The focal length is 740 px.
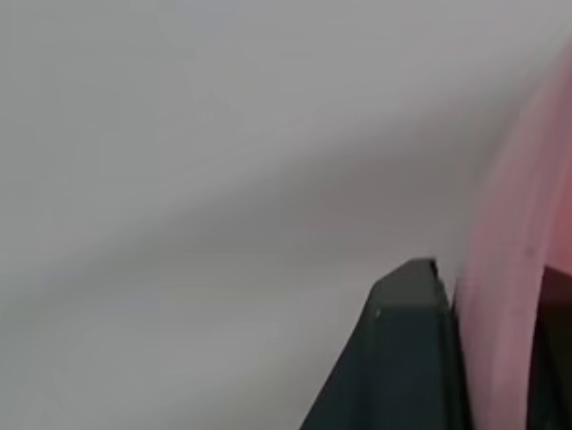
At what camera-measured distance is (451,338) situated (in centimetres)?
6.9

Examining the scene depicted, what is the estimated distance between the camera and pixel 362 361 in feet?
0.23

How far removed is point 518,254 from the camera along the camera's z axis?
0.206ft

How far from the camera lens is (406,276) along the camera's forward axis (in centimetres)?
7.9

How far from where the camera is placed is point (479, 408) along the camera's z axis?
0.06 meters

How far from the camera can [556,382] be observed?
2.46 inches

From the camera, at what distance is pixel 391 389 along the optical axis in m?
0.06

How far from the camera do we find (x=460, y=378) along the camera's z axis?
67 millimetres

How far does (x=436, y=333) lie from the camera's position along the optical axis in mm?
68
